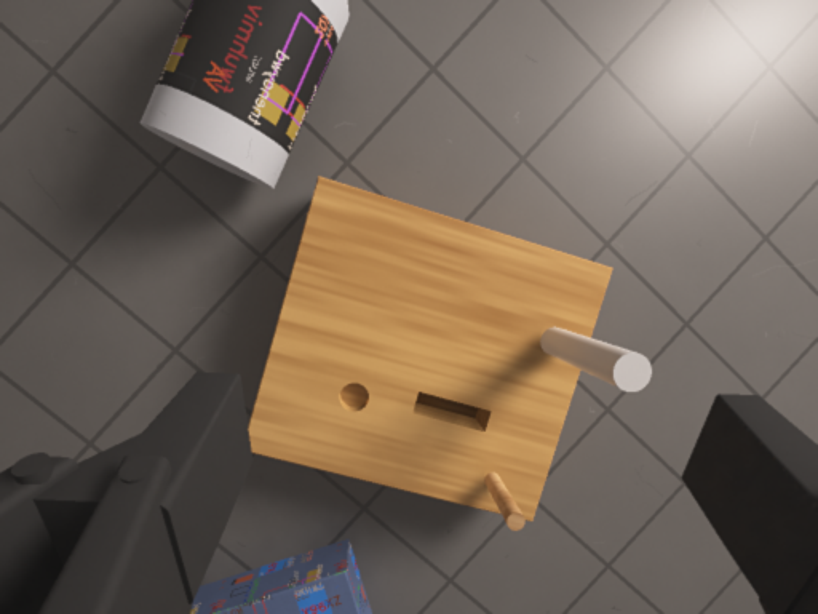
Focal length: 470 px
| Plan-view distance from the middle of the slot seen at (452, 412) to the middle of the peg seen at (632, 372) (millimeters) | 52 millimetres |
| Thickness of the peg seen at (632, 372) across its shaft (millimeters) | 12 millimetres |
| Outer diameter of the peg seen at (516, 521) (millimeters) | 7 millimetres |
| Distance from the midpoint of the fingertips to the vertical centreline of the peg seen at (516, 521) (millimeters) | 63 millimetres |
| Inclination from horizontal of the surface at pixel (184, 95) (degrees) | 15 degrees |
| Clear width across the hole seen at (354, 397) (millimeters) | 12 millimetres |
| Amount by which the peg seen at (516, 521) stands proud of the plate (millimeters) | 33 millimetres |
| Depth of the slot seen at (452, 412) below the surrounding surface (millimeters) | 19 millimetres |
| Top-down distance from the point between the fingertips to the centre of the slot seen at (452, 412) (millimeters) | 29 millimetres |
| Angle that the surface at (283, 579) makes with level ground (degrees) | 90 degrees |
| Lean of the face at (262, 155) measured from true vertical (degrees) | 32 degrees |
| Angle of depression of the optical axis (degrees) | 83 degrees |
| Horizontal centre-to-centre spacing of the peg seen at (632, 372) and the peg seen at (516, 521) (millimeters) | 64 millimetres |
